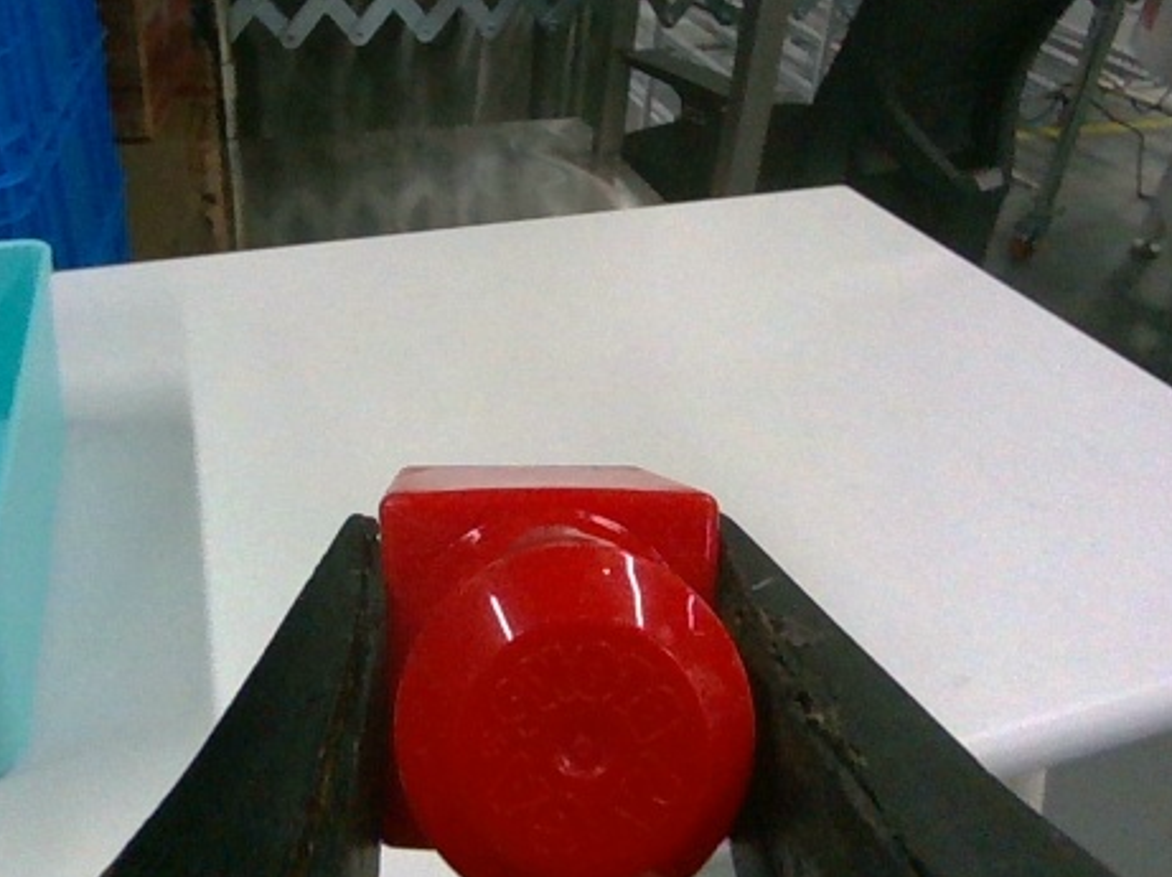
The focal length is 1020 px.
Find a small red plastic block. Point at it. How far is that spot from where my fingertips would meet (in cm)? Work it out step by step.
Where the fingertips would meet: pixel (532, 544), depth ≈ 10.1 cm
Small red plastic block: pixel (570, 685), depth ≈ 7.3 cm
Forward = object depth − fingertip depth = 7.3 − 10.1 = -2.8 cm
Right of the fingertips ≈ 0.0 cm
Down from the fingertips ≈ 0.4 cm
Distance = √(forward² + right² + down²) = √((-2.8)² + 0.0² + 0.4²) = 2.8 cm
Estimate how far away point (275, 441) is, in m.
0.537
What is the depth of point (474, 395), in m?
0.586
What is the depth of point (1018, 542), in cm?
49.8
